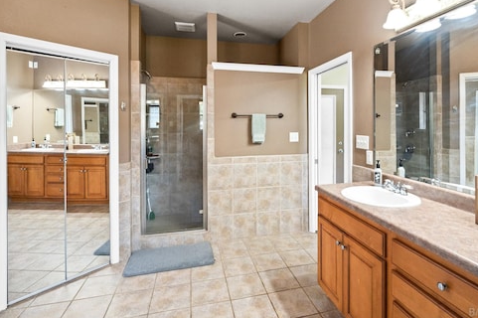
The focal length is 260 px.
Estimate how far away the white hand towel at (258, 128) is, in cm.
318.9
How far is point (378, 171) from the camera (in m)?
2.018
